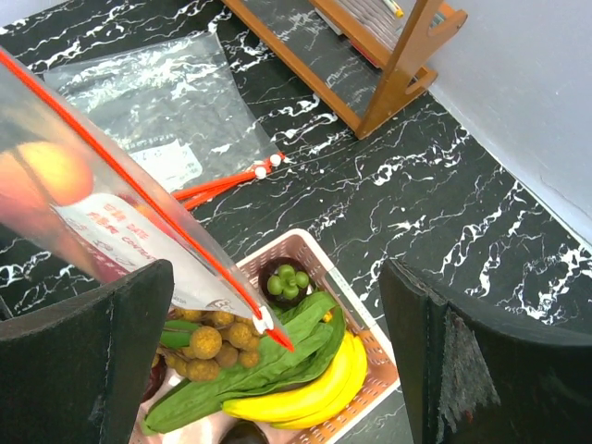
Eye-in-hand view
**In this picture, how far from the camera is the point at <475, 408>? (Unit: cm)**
7.4

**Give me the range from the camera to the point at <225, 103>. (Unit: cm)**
57.4

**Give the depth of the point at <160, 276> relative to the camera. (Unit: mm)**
135

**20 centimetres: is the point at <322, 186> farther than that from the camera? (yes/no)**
yes

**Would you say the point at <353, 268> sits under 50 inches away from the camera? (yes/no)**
yes

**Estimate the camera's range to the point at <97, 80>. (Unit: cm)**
56.3

